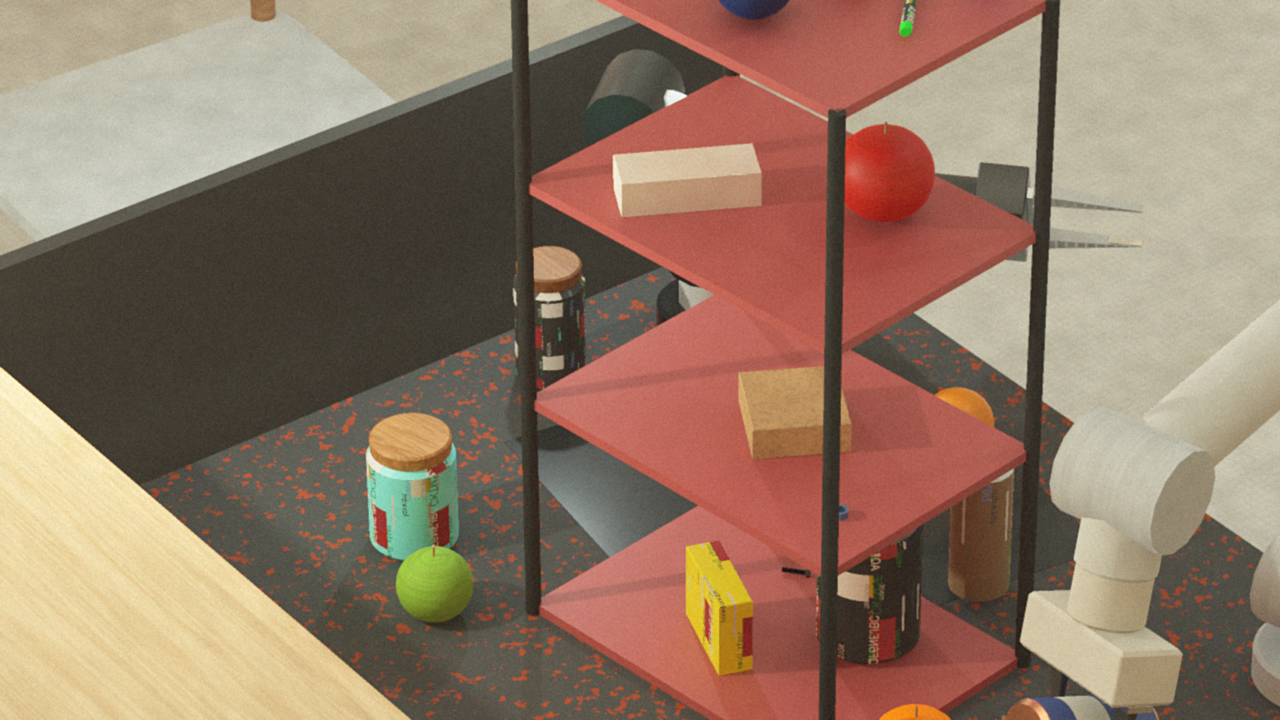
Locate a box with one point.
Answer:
(719, 608)

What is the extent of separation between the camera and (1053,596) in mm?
4004

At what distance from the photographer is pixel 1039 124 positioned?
4020mm

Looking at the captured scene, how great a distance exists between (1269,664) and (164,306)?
3.479ft

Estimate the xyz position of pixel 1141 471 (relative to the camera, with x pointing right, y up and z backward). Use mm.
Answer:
(384, -85, -3885)

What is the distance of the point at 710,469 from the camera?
417.9 centimetres

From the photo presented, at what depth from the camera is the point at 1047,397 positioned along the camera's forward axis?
227.88 inches

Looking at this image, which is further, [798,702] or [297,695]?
[798,702]

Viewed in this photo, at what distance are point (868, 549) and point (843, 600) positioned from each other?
193 mm

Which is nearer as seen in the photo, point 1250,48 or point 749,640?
point 749,640

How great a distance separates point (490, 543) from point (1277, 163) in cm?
199.2

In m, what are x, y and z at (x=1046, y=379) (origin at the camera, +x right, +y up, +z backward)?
(0.466, -0.022, -5.818)

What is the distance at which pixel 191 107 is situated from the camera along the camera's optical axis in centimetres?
544.3

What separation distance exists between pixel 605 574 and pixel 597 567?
1.3 cm

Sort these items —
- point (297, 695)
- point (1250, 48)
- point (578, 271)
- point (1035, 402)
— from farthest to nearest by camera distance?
point (1250, 48) > point (578, 271) > point (1035, 402) > point (297, 695)

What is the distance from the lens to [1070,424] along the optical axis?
4622 millimetres

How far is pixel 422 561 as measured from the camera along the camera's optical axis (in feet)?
14.285

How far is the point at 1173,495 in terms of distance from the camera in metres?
3.892
